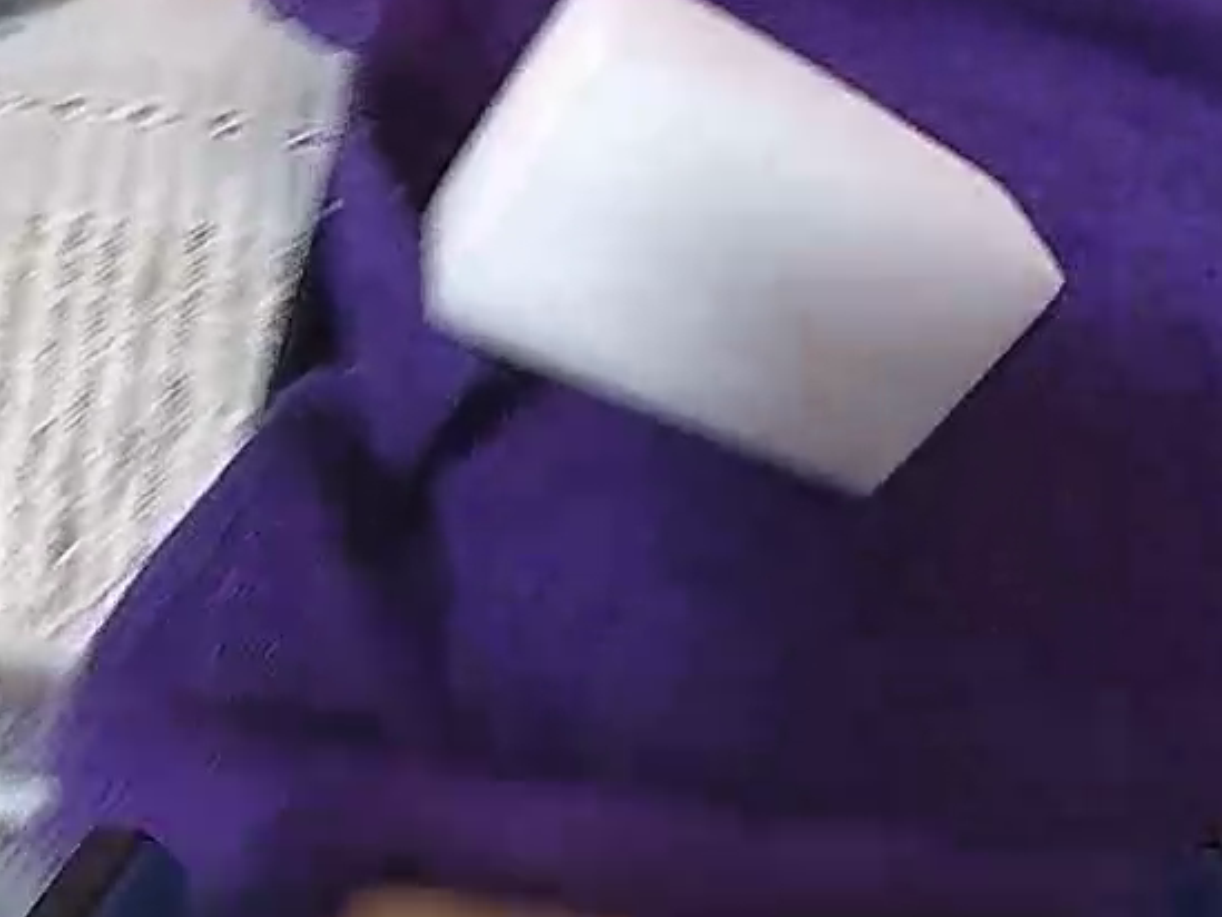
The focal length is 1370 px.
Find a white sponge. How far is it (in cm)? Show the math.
Position in the image: (673, 221)
Endpoints: (644, 411), (843, 84)
Size in pixels = sqrt((843 - 644)**2 + (411 - 84)**2) = 383 px
Actual size ~ 5.6 cm
Depth = focal length * actual size / size in pixels = 1370 * 5.6 / 383 = 20.0 cm
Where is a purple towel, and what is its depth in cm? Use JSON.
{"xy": [475, 622], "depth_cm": 20.6}
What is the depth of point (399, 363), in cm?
19.5
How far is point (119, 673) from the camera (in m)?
0.146
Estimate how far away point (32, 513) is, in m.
0.203
